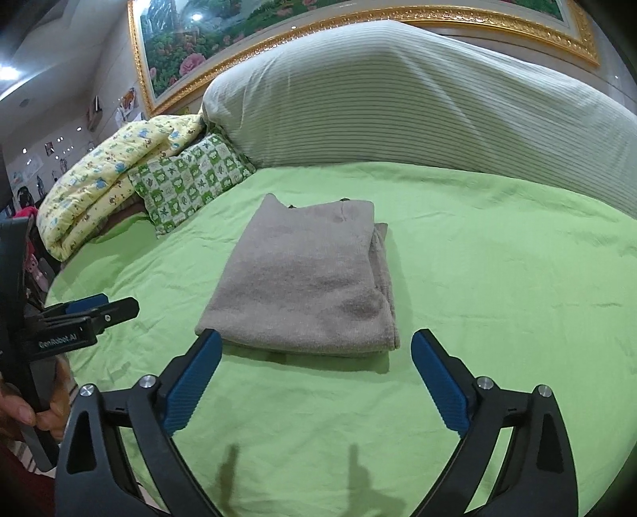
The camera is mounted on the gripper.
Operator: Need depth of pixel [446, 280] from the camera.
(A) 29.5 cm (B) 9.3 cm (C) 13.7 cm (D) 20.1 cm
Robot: A
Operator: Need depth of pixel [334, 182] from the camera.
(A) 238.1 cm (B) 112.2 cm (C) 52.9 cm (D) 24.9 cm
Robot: C
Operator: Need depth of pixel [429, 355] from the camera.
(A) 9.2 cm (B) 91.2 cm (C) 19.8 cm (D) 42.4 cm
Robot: A
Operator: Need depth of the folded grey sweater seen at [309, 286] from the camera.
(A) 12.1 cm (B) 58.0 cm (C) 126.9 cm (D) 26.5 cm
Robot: D
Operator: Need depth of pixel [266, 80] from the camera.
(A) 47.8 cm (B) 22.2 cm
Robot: A
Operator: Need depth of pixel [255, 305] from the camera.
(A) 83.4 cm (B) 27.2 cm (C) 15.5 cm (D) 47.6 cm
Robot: B
